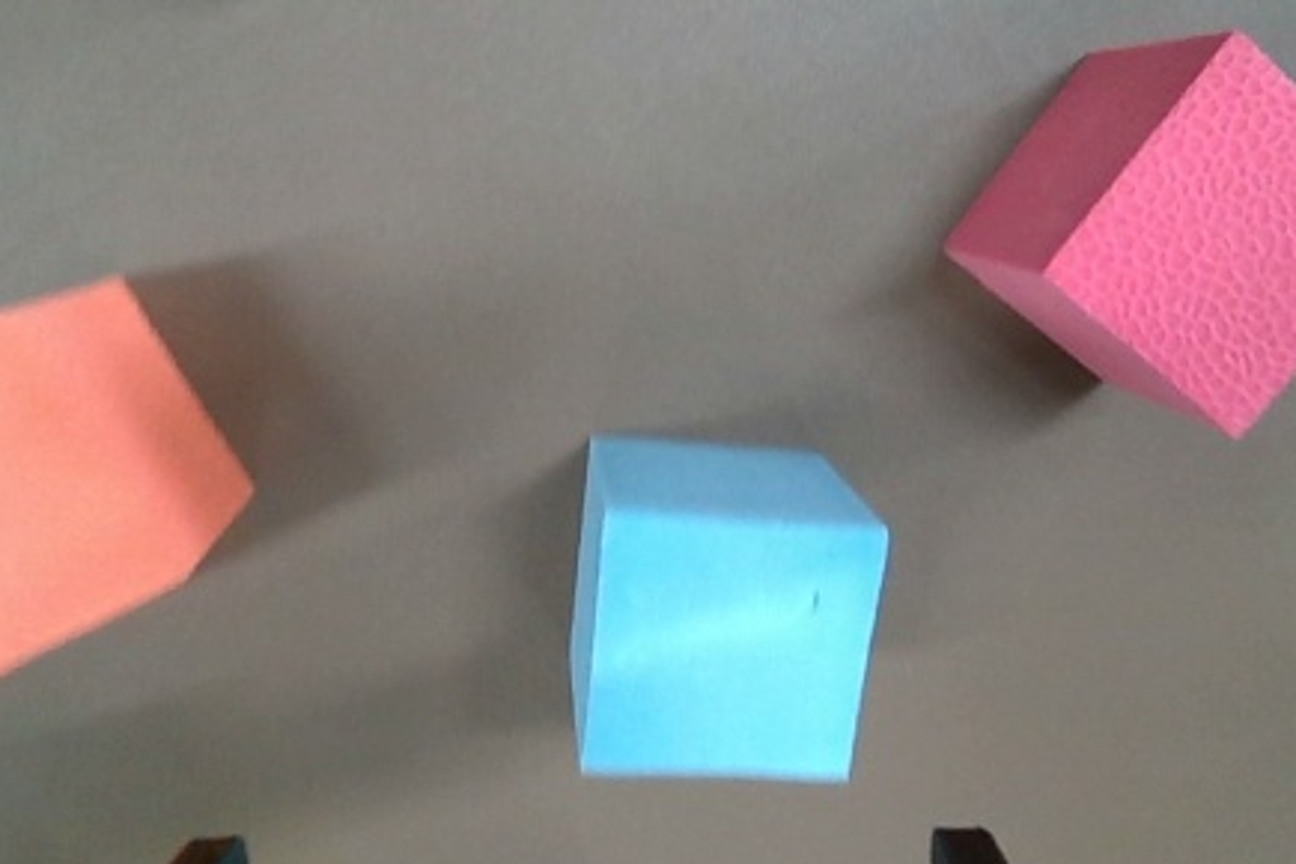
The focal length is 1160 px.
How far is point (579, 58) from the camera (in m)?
0.268
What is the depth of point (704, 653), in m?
0.247
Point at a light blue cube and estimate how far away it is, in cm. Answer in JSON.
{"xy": [731, 570], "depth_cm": 24.3}
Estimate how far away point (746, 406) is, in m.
0.294
